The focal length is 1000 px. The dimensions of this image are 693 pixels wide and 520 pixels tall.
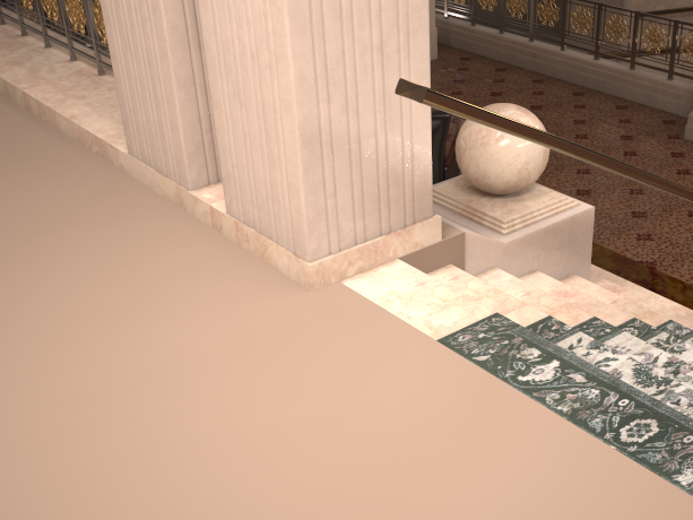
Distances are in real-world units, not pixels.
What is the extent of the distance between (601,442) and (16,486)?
1930 mm

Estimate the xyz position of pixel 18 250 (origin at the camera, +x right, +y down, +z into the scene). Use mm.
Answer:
(-1539, -38, 4860)

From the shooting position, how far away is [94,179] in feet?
18.4

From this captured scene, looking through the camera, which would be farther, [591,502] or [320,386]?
[320,386]

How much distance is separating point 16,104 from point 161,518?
445 cm

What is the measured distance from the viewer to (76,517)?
123 inches

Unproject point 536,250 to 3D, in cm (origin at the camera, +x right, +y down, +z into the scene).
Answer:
(99, -5, 515)

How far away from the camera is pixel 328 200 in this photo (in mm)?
4246

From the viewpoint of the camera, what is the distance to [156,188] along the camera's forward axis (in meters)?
5.38

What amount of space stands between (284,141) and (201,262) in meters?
0.80

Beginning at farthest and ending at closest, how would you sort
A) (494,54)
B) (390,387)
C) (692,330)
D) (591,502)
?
(494,54) → (692,330) → (390,387) → (591,502)

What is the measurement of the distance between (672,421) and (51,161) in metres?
3.94

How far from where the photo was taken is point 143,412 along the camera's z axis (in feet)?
11.8

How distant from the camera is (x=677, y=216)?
702cm

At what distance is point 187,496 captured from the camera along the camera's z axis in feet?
10.4

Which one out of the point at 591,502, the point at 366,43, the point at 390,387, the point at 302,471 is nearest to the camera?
the point at 591,502

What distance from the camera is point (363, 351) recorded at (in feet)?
12.7

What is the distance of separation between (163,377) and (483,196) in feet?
7.48

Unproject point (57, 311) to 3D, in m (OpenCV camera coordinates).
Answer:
(-1.21, 0.22, 4.31)

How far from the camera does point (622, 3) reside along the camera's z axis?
14.2 metres

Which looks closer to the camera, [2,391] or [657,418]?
[657,418]

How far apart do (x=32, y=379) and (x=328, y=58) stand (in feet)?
5.51
